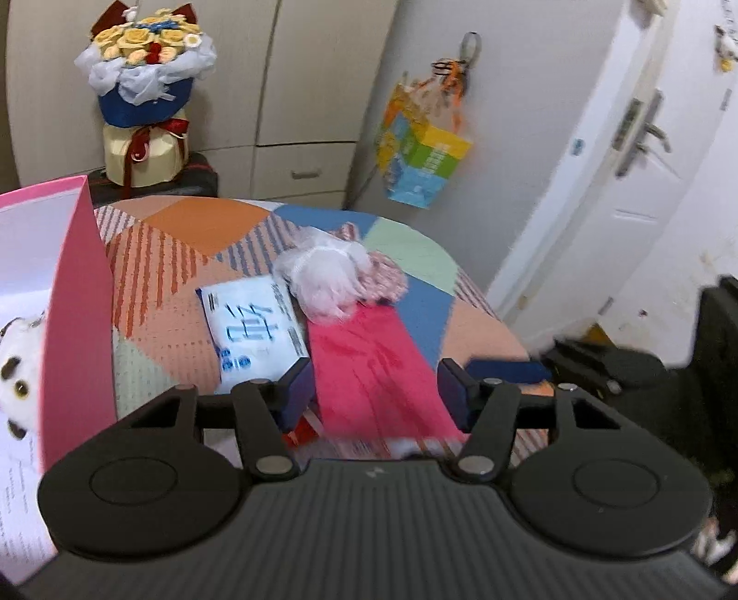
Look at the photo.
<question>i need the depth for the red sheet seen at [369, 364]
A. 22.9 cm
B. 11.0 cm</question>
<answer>A</answer>
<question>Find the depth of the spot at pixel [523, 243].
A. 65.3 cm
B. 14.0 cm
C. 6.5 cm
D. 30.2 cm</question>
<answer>A</answer>
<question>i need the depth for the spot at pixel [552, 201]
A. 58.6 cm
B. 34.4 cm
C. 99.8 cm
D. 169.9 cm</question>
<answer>A</answer>
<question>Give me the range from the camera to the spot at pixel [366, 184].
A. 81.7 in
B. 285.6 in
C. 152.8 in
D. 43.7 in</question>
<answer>D</answer>
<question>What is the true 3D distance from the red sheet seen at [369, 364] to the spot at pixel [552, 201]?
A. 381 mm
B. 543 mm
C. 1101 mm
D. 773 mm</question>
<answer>B</answer>
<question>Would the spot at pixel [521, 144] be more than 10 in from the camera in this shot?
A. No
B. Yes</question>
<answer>B</answer>
